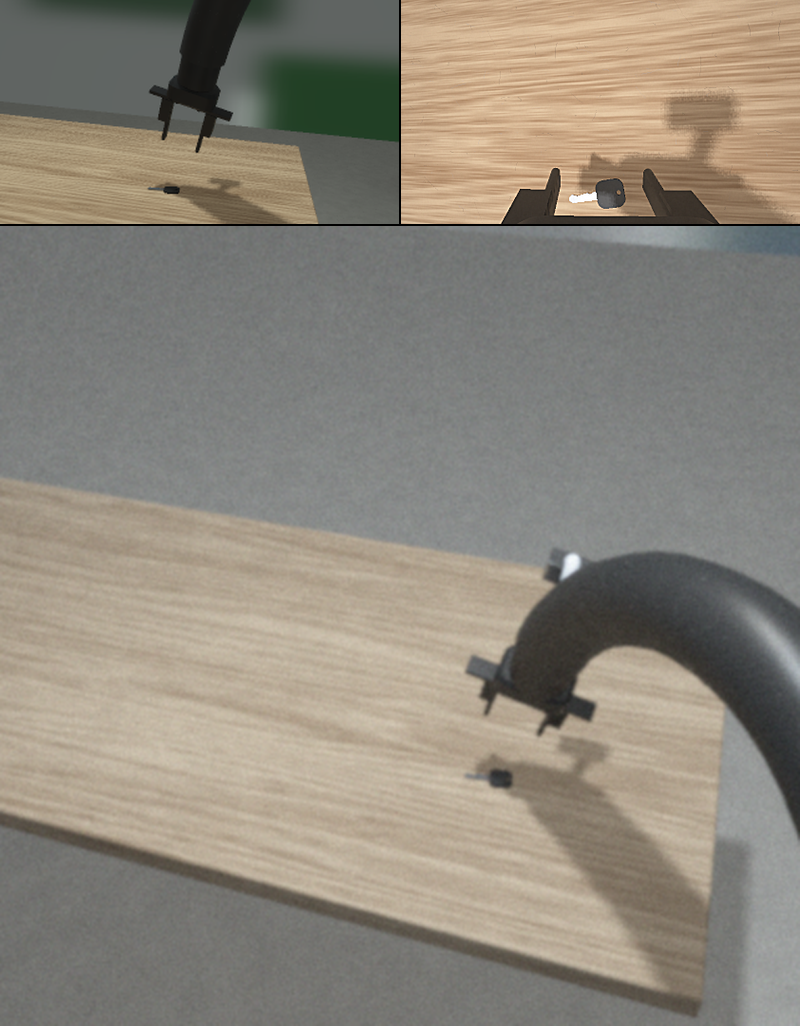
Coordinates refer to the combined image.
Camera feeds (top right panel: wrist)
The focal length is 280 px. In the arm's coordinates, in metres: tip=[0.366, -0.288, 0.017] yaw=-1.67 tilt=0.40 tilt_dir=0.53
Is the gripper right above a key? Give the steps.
Key: at (604, 195)
Where the gripper would land: (616, 172)
Error right in the picture ≈ -0.010 m
Error up in the picture ≈ -0.020 m
Picture right, in the arm's axes = (cos(yaw), sin(yaw)) = (cos(-1.67), sin(-1.67)) = (-0.099, -0.995)
Picture up, in the arm's axes = (-sin(yaw), cos(yaw)) = (0.995, -0.099)
Move = error right · picture right + error up · picture up = -0.010 · (-0.099, -0.995) + (-0.020) · (0.995, -0.099) = (-0.019, 0.012) m
New position = tip + move = (0.366, -0.288) + (-0.019, 0.012) = (0.347, -0.276) m
Distance to move = √((-0.019)² + 0.012²) = 0.022 m
Lined up (within 0.02 m)? 0.022 ≥ 0.02, so no
